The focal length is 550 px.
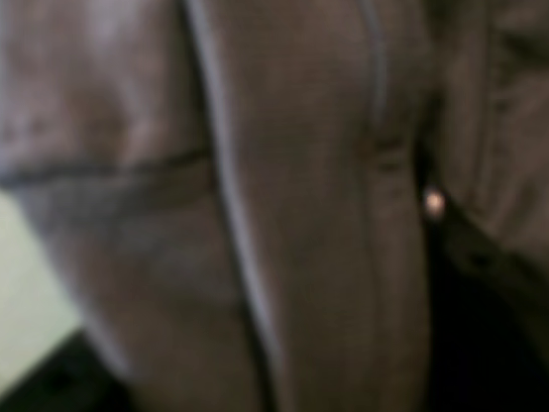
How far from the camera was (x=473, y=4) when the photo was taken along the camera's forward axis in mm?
116

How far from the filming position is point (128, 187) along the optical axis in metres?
0.09

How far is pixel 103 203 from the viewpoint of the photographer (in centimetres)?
8.7

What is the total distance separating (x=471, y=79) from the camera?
0.12 m

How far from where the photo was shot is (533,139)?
0.12 metres

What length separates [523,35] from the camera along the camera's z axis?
0.12 metres
